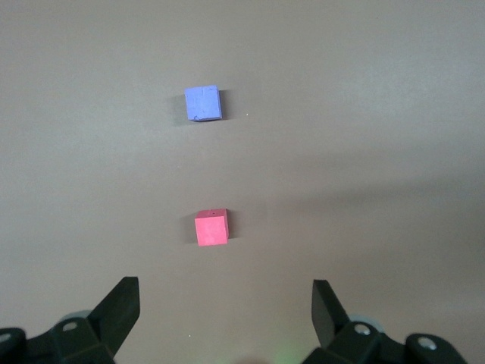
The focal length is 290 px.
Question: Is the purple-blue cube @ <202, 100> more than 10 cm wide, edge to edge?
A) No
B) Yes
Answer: A) No

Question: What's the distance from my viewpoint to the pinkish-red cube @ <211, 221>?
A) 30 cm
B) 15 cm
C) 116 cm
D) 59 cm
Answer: D) 59 cm

